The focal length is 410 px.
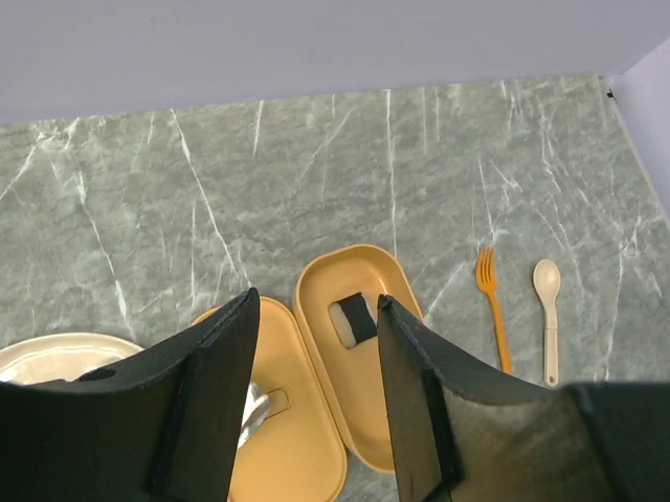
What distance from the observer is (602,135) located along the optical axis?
0.538m

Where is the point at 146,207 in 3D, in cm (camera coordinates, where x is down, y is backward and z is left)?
(-4.3, -37.8, 17.4)

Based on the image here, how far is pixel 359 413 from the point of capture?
36.7 cm

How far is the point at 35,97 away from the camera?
14.11 inches

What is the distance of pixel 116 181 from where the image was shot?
0.379 meters

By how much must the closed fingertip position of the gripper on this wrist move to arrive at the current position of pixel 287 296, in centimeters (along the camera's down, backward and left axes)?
(2.3, -23.6, 3.7)

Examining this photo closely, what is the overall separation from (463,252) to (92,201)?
1.208ft

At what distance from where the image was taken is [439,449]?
64mm

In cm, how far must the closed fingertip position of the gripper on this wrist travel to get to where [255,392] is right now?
21.2

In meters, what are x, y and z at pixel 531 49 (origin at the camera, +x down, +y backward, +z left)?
(-0.244, -0.484, -0.236)

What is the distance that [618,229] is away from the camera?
50.0 centimetres

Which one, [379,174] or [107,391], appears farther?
[379,174]

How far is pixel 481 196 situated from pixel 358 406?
26.9 centimetres

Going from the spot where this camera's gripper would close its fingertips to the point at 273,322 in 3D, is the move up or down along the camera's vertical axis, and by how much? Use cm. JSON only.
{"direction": "down", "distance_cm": 4.4}

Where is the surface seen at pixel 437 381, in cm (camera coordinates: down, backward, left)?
(2.3, -7.3, -1.9)

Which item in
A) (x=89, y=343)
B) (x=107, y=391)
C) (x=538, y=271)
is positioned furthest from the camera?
(x=538, y=271)

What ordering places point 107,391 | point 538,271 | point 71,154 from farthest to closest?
point 538,271 > point 71,154 > point 107,391

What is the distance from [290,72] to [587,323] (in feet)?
1.383

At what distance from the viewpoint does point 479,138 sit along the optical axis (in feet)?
1.606

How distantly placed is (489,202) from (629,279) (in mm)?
197

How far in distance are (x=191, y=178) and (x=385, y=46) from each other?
237mm

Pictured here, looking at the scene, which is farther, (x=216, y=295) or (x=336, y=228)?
(x=336, y=228)

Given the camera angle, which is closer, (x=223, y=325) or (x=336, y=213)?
(x=223, y=325)

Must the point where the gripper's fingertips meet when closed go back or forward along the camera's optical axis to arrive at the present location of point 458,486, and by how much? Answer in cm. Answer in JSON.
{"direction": "back", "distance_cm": 8.7}

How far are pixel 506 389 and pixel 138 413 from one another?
0.059 m

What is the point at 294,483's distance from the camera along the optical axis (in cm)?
33.8

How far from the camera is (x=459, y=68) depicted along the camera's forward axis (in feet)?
1.581
